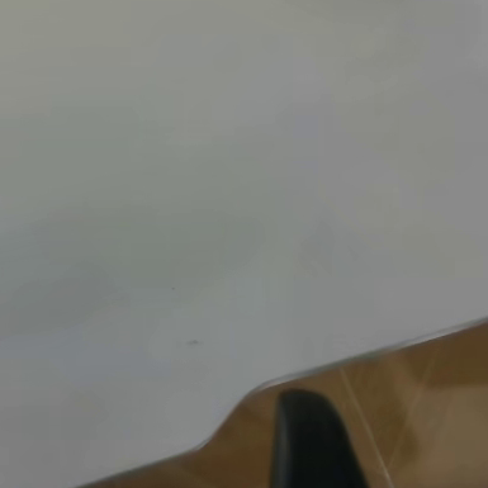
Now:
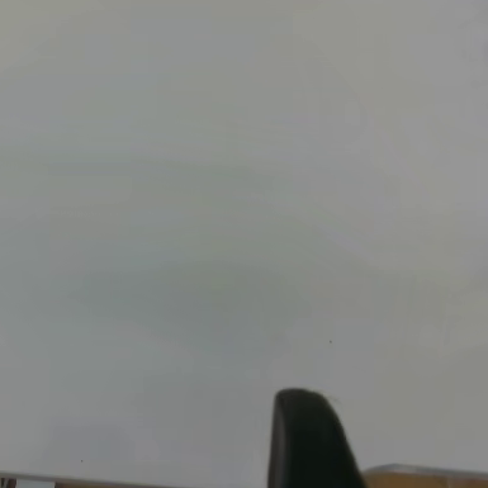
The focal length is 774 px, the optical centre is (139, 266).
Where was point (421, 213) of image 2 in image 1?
[215, 133]
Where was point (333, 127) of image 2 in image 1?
[107, 74]
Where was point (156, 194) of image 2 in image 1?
out of view
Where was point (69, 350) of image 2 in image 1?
out of view
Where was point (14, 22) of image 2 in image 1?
out of view
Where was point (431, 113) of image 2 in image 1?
[193, 31]
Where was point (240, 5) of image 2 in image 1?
out of view
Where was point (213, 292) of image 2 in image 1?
[45, 280]
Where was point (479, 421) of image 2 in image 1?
[327, 313]
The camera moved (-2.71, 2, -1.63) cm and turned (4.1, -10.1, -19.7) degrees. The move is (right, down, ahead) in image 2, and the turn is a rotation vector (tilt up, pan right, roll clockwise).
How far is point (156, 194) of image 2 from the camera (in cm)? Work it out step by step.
Same point in image 1: out of view, so can't triangulate
Depth ≈ 52.2 cm
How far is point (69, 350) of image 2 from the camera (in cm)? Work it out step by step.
Same point in image 1: out of view, so can't triangulate
Depth ≈ 47.1 cm
